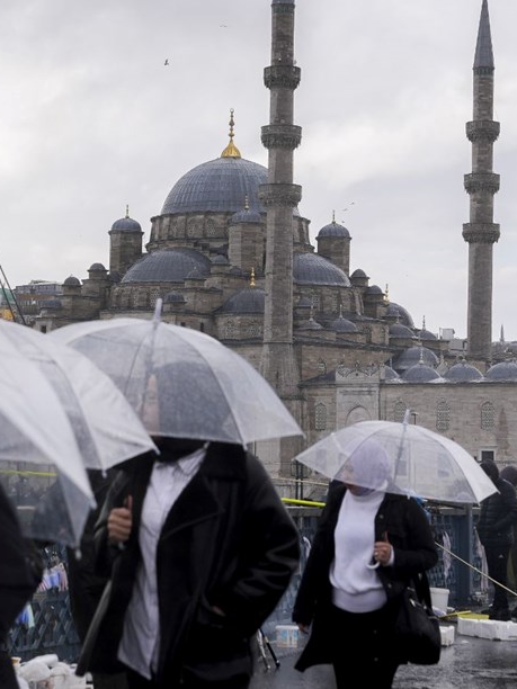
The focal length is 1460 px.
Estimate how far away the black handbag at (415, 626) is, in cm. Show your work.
Endpoints: (413, 588), (420, 665)
Physical size ≈ 27.3 cm
Apparent size = sqrt((420 - 413)^2 + (665 - 588)^2) = 77 px
Depth = focal length * physical size / apparent size = 1460 * 27.3 / 77 = 517.6 cm
